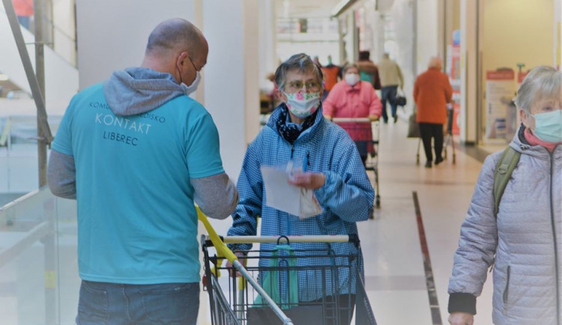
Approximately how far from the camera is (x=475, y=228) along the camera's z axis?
3.01 meters

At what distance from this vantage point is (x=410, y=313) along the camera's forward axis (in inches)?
243

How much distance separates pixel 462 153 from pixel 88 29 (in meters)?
13.0

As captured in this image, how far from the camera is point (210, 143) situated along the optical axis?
8.79ft

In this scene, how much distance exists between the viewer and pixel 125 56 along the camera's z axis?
598 cm

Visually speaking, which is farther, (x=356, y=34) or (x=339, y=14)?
(x=339, y=14)

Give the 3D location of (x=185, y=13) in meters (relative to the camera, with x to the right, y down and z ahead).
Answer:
(-0.64, -1.00, 6.11)

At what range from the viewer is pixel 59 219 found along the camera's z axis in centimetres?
513

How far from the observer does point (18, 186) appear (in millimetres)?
4938

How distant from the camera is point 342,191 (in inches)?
128

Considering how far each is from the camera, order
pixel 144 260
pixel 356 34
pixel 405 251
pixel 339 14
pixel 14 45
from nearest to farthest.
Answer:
pixel 144 260 < pixel 14 45 < pixel 405 251 < pixel 356 34 < pixel 339 14

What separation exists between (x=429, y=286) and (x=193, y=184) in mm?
4631

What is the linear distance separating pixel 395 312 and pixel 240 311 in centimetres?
323

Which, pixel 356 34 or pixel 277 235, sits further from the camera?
pixel 356 34

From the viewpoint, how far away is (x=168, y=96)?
8.84 ft

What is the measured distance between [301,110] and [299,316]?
79cm

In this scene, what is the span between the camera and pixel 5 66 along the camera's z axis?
4.91m

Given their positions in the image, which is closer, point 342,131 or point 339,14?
point 342,131

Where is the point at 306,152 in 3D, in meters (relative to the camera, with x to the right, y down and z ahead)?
(0.09, -0.04, 3.40)

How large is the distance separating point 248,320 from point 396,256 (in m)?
5.27

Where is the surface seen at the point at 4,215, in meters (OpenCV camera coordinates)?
(-1.34, 0.26, 4.42)

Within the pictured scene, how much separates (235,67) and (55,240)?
5104 millimetres

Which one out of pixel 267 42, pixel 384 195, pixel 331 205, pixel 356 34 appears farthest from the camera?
pixel 356 34
